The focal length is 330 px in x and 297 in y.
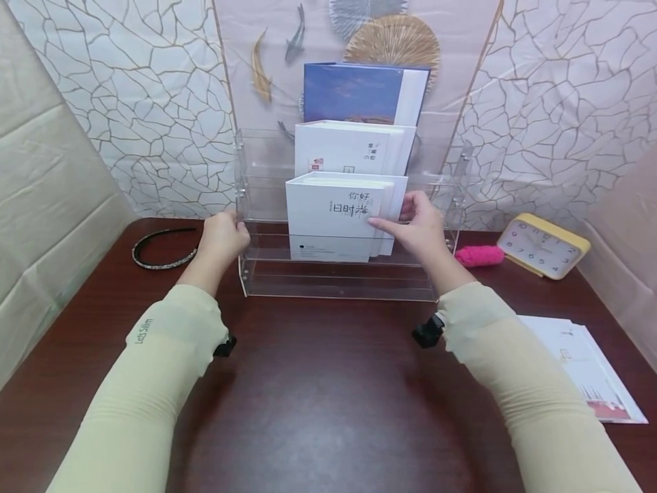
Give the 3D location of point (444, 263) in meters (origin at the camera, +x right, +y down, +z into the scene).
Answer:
(0.148, 0.025, 0.421)

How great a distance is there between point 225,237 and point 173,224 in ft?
1.119

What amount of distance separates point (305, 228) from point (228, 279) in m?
0.207

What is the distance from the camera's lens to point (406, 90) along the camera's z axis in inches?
17.91

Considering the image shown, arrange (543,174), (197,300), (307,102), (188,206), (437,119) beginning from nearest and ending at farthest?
(197,300) → (307,102) → (437,119) → (543,174) → (188,206)

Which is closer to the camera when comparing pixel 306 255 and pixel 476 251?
pixel 306 255

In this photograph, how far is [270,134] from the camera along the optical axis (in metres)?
0.603

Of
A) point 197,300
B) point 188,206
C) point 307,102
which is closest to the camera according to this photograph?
point 197,300

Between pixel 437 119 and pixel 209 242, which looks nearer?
pixel 209 242

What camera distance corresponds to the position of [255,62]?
1.663 feet

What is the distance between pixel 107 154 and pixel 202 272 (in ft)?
1.385

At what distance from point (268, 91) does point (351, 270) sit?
38.8cm

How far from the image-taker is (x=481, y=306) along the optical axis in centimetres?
37.2

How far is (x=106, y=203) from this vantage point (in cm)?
67.9

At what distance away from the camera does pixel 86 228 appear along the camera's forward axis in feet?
2.100

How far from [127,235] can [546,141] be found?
855mm

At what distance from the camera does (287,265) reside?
68.5cm

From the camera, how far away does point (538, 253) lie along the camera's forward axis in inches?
26.74

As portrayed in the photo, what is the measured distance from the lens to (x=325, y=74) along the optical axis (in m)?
0.431

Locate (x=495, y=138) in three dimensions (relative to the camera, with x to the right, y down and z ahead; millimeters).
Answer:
(303, -217, 596)

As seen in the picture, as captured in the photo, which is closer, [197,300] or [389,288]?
[197,300]

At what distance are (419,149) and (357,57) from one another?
21.0 cm

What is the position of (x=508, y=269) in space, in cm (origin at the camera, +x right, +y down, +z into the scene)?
(39.5, 5.6, 71.8)
